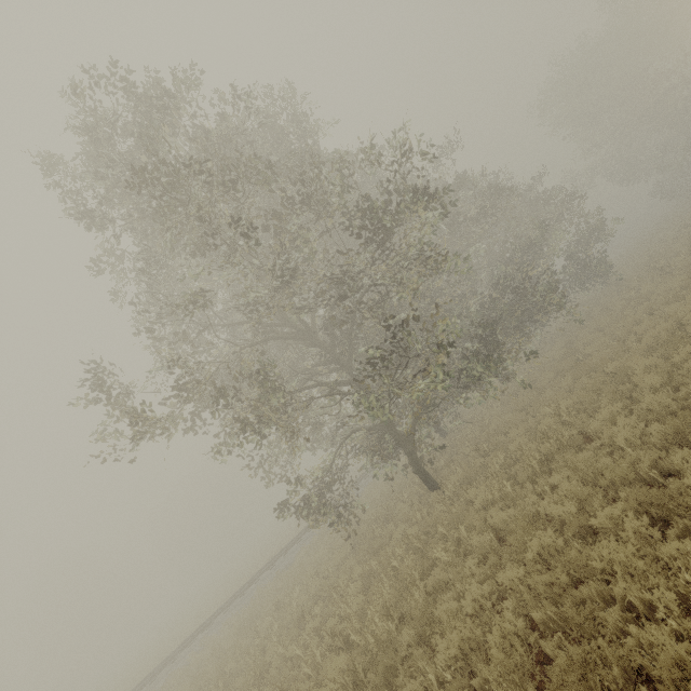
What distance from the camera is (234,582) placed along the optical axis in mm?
30000

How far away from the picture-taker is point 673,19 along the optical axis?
28.0 m

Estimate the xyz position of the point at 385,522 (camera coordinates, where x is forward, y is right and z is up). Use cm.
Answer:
(1494, 175, -763)

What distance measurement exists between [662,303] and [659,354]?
4302 millimetres

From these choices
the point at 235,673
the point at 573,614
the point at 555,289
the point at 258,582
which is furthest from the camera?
the point at 258,582

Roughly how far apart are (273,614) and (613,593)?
12952mm

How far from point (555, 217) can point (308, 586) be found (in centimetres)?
2352

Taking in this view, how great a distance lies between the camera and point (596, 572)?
5.06 m

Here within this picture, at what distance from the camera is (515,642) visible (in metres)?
4.70

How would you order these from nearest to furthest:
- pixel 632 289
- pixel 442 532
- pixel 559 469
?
pixel 559 469 < pixel 442 532 < pixel 632 289

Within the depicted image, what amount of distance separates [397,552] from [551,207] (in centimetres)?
2105

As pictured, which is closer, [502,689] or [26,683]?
[502,689]

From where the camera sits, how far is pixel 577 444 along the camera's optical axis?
8781 millimetres

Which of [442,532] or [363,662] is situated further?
[442,532]

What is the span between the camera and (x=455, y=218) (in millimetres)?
18297

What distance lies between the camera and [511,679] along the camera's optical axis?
454 centimetres

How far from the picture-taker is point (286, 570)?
67.7ft

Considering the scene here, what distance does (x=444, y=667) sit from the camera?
5195mm

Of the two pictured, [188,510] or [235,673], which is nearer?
[235,673]

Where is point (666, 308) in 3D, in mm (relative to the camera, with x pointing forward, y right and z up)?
(11484, 10677, 1238)

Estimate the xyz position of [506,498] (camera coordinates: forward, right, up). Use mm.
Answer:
(8727, 4077, -3859)
